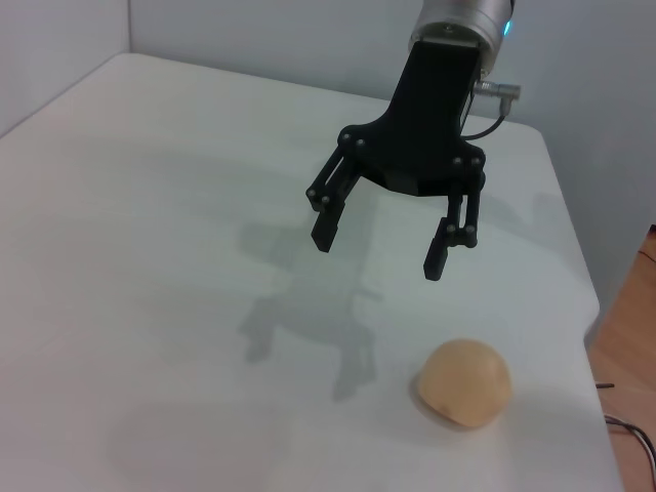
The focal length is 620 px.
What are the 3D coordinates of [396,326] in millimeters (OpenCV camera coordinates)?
(57, 59, 473)

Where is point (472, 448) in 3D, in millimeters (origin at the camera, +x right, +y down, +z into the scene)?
(94, 124, 391)

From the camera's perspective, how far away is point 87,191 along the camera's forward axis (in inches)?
22.28

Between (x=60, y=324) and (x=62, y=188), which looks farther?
(x=62, y=188)

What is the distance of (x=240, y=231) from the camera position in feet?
1.795

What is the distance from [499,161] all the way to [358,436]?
0.469 meters

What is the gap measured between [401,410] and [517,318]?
149 mm

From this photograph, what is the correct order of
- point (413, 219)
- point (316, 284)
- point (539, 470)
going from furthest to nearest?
point (413, 219) > point (316, 284) > point (539, 470)

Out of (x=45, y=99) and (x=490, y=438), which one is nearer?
(x=490, y=438)

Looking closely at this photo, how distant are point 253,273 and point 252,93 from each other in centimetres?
38.8

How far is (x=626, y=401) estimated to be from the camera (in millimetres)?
1231

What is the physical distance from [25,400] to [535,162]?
2.040 ft

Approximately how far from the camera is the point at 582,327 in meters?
0.522

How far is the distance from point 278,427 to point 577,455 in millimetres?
193

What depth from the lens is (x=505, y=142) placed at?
803mm

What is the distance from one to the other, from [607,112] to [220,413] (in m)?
0.714

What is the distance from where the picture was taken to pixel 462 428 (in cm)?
41.3

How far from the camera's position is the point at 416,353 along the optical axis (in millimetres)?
453

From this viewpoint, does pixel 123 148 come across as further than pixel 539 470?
Yes

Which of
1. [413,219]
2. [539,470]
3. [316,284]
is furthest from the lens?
[413,219]

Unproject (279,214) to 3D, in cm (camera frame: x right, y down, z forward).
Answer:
(-3.9, -3.2, 57.7)

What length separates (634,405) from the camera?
122.8 centimetres

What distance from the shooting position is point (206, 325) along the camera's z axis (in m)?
0.446
